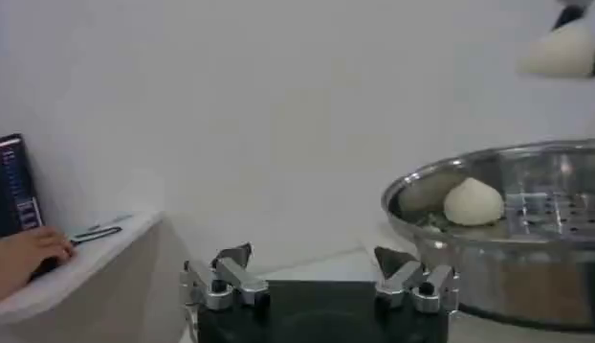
- How far away from the viewer does the smooth round bun at <473, 201> sit?
- 41 cm.
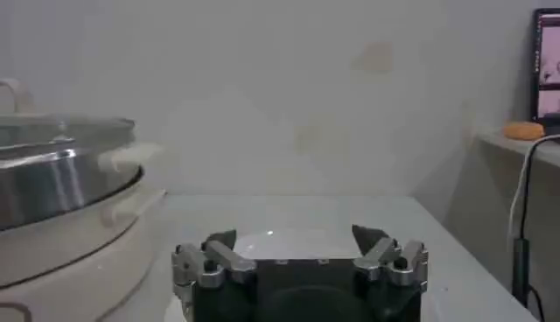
- How far away from the viewer does the steamer at <60, 189> sit?
- 28 cm.
